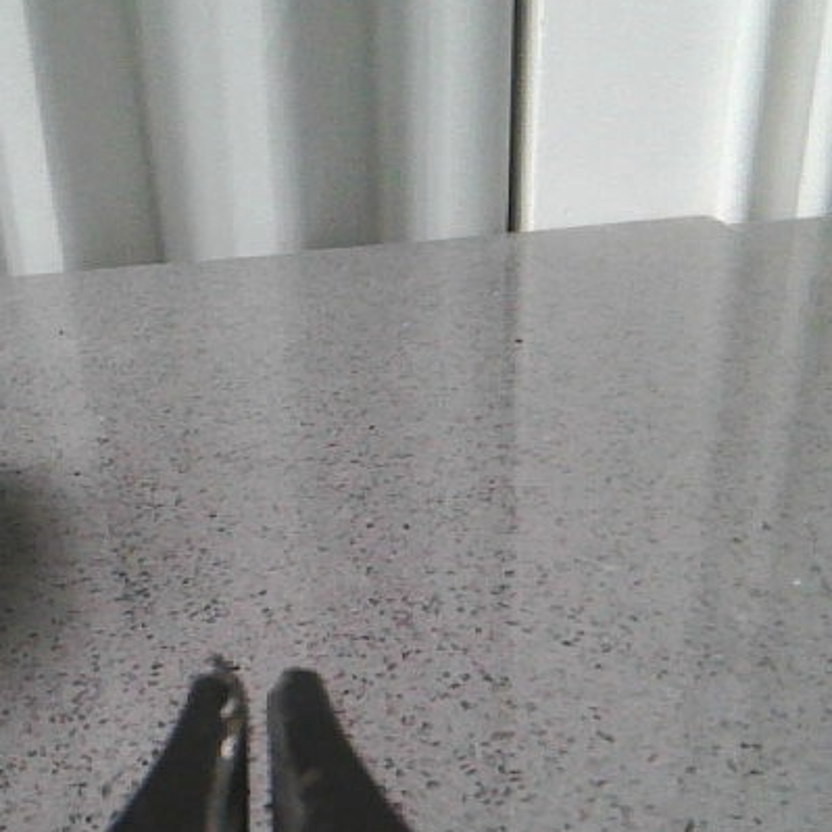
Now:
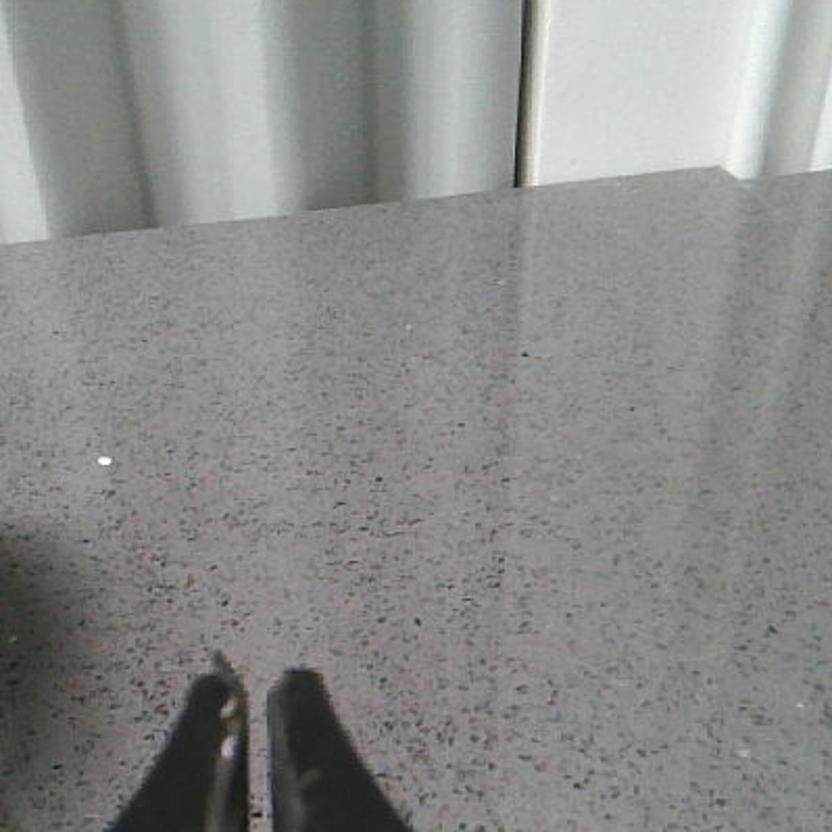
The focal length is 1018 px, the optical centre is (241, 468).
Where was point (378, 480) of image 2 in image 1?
[371, 429]
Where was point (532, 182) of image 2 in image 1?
[526, 227]
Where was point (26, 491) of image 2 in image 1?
[21, 439]
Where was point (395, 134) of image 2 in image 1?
[396, 181]
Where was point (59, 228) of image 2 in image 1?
[73, 261]
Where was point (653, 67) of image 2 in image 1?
[640, 117]
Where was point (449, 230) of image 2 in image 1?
[447, 261]
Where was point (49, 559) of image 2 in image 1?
[38, 486]
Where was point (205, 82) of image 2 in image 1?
[216, 125]
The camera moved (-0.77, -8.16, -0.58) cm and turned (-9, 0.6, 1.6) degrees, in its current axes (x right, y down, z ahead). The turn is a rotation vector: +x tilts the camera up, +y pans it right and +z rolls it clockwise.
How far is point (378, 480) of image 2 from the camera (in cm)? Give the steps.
Same point in image 1: (371, 429)
Lens distortion: small
With the camera's turn undone = (371, 429) rotated by (9, -0.6, -1.6) degrees = (359, 263)
Parallax in y = 263 − 480 = -217 px
Pixels from centre = 263 − 468 = -205 px
Depth = (focal length × move down − pixels from centre × move ahead) / parallax = (1018 × (-8.16) − (-205) × (-0.58)) / (-217) = (-8306.88 − 118.9) / (-217) = -8425.78 / (-217) = 38.8 cm
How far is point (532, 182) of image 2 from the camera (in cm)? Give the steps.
Same point in image 1: (526, 227)
Lens distortion: small
With the camera's turn undone = (526, 227) rotated by (9, -0.6, -1.6) degrees = (520, 43)
Parallax in y = 43 − 182 = -139 px
Pixels from centre = 43 − 468 = -425 px
Depth = (focal length × move down − pixels from centre × move ahead) / parallax = (1018 × (-8.16) − (-425) × (-0.58)) / (-139) = (-8306.88 − 246.5) / (-139) = -8553.38 / (-139) = 61.5 cm
